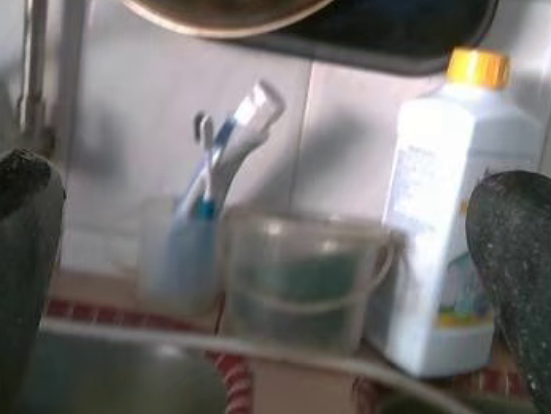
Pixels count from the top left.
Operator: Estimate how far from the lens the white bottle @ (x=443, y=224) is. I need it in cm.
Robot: 43.6 centimetres
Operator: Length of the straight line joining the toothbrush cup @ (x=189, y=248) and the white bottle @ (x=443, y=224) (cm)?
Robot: 17.9 centimetres
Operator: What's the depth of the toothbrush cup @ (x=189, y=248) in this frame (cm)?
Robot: 47.5 centimetres
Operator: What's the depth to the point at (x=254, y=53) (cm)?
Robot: 50.2 centimetres
